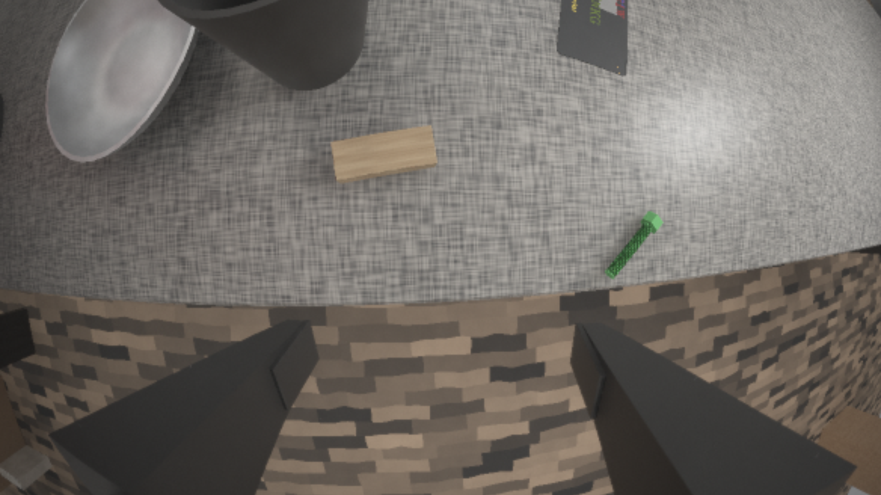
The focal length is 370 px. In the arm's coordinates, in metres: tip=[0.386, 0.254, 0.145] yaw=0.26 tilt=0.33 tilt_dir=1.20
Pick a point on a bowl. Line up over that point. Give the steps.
Bowl: at (121, 65)
Going straight down, the gripper lands at: (419, 283)
Gap right in the image: about -0.215 m
Gap up in the image: about 0.143 m
Image right, in the arm's axes = (cos(yaw), sin(yaw)) = (cos(0.26), sin(0.26)) = (0.966, 0.257)
Image up, in the arm's axes = (-sin(yaw), cos(yaw)) = (-0.257, 0.966)
Move = gap right * image right + gap up * image up = -0.215 * (0.966, 0.257) + 0.143 * (-0.257, 0.966) = (-0.244, 0.083) m
New position = tip + move = (0.386, 0.254) + (-0.244, 0.083) = (0.142, 0.337) m
Length of the move = sqrt((-0.244)^2 + 0.083^2) = 0.258 m
Already lined up (within 0.02 m)? 0.258 >= 0.02, so no
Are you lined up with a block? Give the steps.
Block: at (383, 154)
Going straight down, the gripper lands at: (419, 283)
Gap right in the image: about -0.018 m
Gap up in the image: about 0.068 m
Image right, in the arm's axes = (cos(yaw), sin(yaw)) = (cos(0.26), sin(0.26)) = (0.966, 0.257)
Image up, in the arm's axes = (-sin(yaw), cos(yaw)) = (-0.257, 0.966)
Move = gap right * image right + gap up * image up = -0.018 * (0.966, 0.257) + 0.068 * (-0.257, 0.966) = (-0.035, 0.061) m
New position = tip + move = (0.386, 0.254) + (-0.035, 0.061) = (0.351, 0.315) m
Length of the move = sqrt((-0.035)^2 + 0.061^2) = 0.070 m
Lined up (within 0.02 m)? 0.070 >= 0.02, so no
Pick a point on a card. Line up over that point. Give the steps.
Card: at (593, 18)
Going straight down, the gripper lands at: (419, 283)
Gap right in the image: about 0.115 m
Gap up in the image: about 0.176 m
Image right, in the arm's axes = (cos(yaw), sin(yaw)) = (cos(0.26), sin(0.26)) = (0.966, 0.257)
Image up, in the arm's axes = (-sin(yaw), cos(yaw)) = (-0.257, 0.966)
Move = gap right * image right + gap up * image up = 0.115 * (0.966, 0.257) + 0.176 * (-0.257, 0.966) = (0.066, 0.200) m
New position = tip + move = (0.386, 0.254) + (0.066, 0.200) = (0.452, 0.454) m
Length of the move = sqrt(0.066^2 + 0.200^2) = 0.211 m
Already lined up (within 0.02 m)? 0.211 >= 0.02, so no
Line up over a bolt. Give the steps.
Bolt: at (635, 240)
Going straight down, the gripper lands at: (419, 283)
Gap right in the image: about 0.133 m
Gap up in the image: about 0.022 m
Image right, in the arm's axes = (cos(yaw), sin(yaw)) = (cos(0.26), sin(0.26)) = (0.966, 0.257)
Image up, in the arm's axes = (-sin(yaw), cos(yaw)) = (-0.257, 0.966)
Move = gap right * image right + gap up * image up = 0.133 * (0.966, 0.257) + 0.022 * (-0.257, 0.966) = (0.123, 0.055) m
New position = tip + move = (0.386, 0.254) + (0.123, 0.055) = (0.509, 0.309) m
Length of the move = sqrt(0.123^2 + 0.055^2) = 0.135 m
Already lined up (within 0.02 m)? 0.135 >= 0.02, so no
